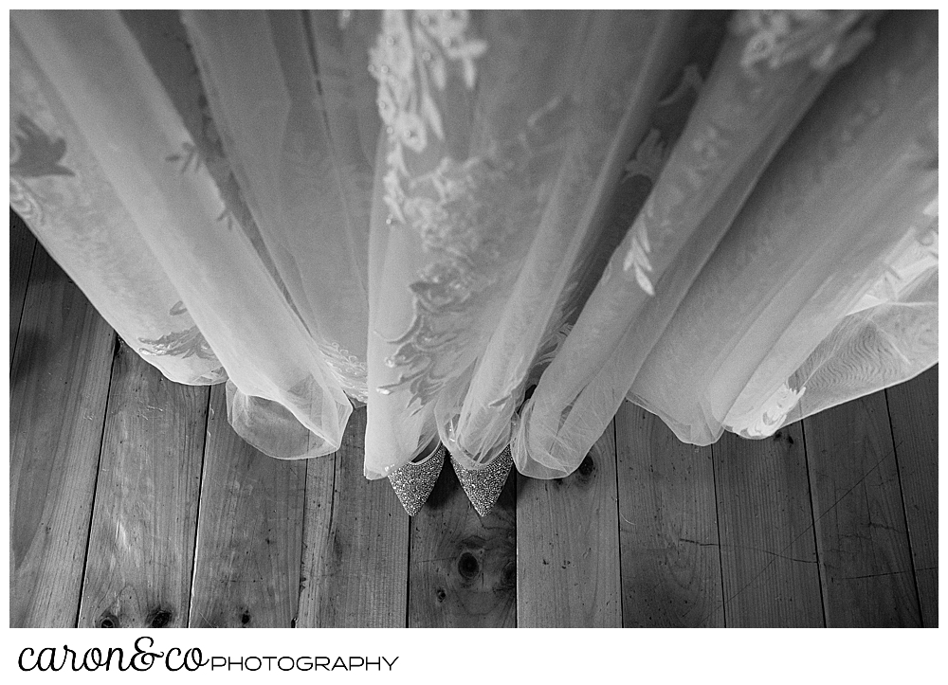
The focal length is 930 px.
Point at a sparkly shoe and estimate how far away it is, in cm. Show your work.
Position in the image: (417, 480)
Edges: (401, 502), (443, 445)
Apparent size = sqrt((443 - 401)^2 + (502 - 445)^2) = 71 px
True size: about 8.8 cm
Depth = focal length * true size / apparent size = 930 * 8.8 / 71 = 115.3 cm
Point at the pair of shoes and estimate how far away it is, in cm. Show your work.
Position in the image: (470, 480)
Edges: (390, 482), (506, 477)
Apparent size = sqrt((506 - 390)^2 + (482 - 477)^2) = 116 px
True size: about 14.5 cm
Depth = focal length * true size / apparent size = 930 * 14.5 / 116 = 116.2 cm
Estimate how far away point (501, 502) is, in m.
1.22
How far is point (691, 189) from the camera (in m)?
0.61
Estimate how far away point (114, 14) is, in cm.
59.6
